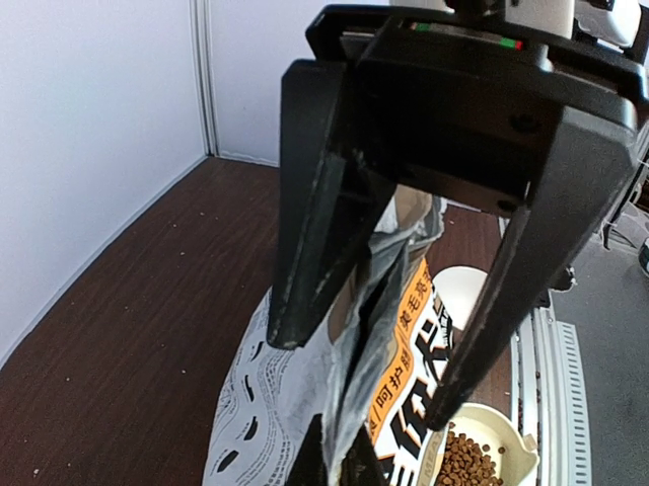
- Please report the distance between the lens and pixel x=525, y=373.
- It's 0.405 metres away.
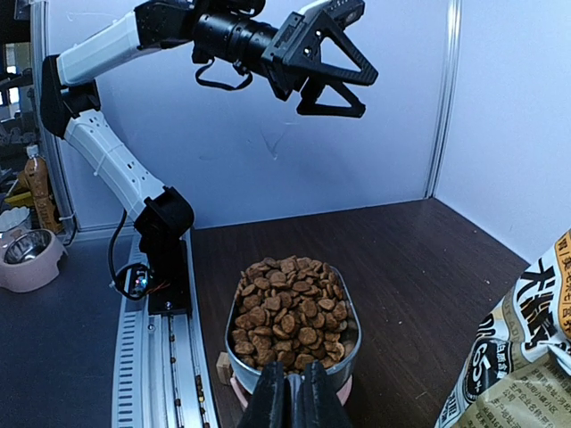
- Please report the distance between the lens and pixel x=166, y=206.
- It's 0.425 metres away.
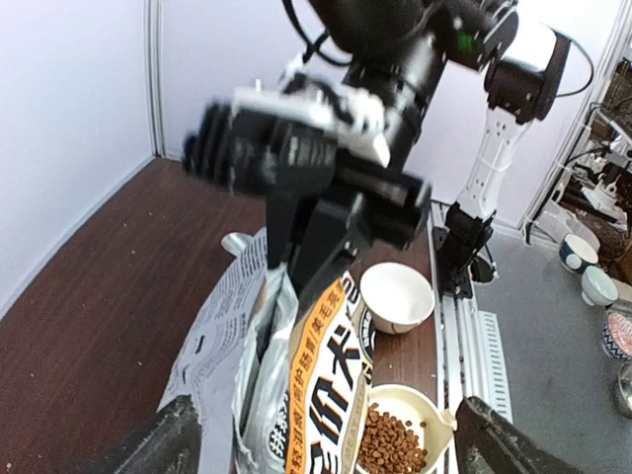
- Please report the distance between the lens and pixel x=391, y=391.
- It's 0.379 metres away.
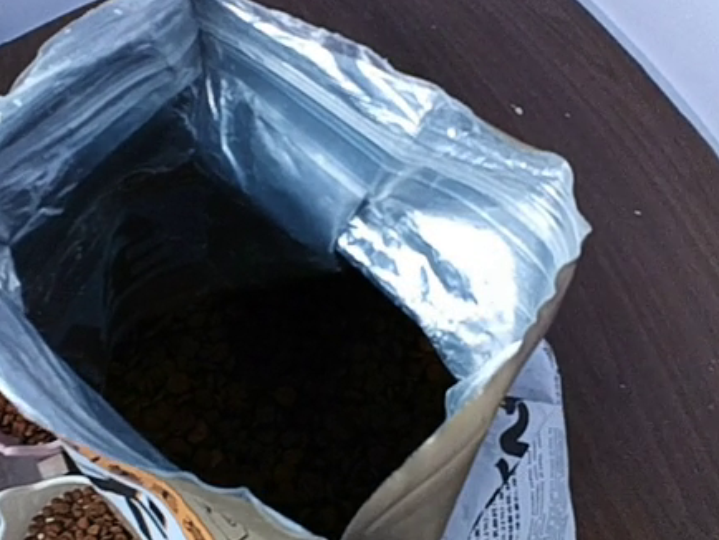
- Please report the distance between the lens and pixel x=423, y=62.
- It's 0.503 metres away.
